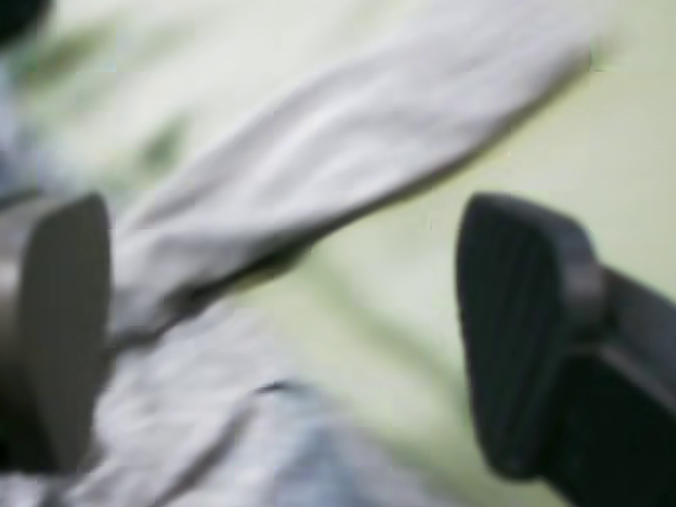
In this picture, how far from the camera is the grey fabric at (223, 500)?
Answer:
18.7 cm
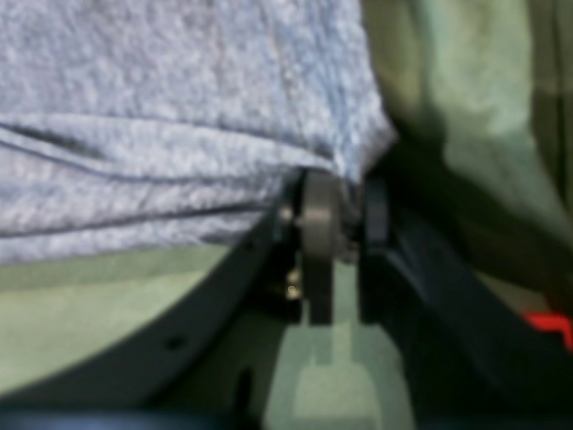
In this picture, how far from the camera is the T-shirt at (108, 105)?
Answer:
14.9 cm
